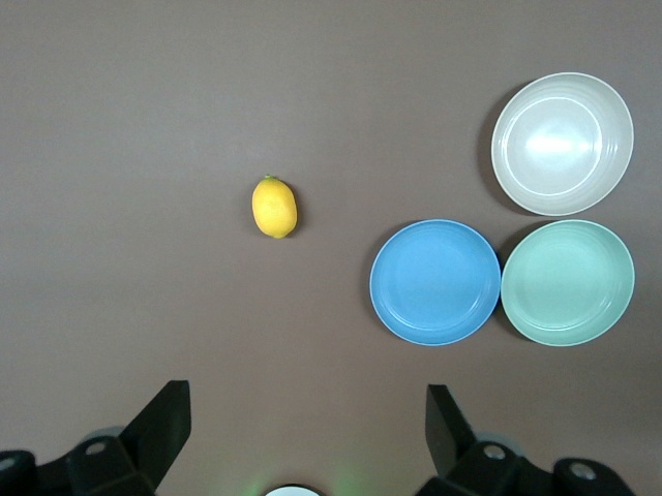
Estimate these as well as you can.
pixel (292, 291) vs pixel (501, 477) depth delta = 54.8 cm
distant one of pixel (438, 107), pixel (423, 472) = Pixel (423, 472)
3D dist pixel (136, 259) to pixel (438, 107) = 52.5 cm
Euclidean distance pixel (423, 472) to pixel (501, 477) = 69.0 cm
